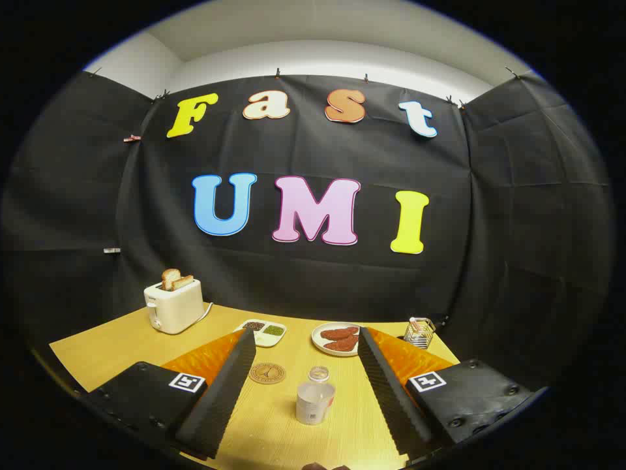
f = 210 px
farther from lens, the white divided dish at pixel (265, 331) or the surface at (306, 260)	the surface at (306, 260)
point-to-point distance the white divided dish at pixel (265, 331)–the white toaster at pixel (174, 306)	12 inches
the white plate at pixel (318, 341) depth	22 inches
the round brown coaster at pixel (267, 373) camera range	15 inches
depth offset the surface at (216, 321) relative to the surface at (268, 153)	-8 inches
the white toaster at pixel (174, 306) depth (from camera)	20 inches
